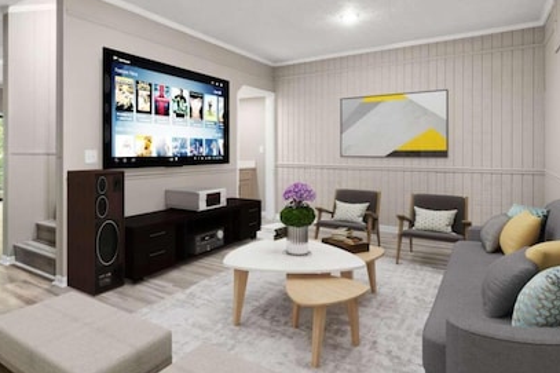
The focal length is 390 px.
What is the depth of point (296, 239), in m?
3.04
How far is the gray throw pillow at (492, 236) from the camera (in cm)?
317.8
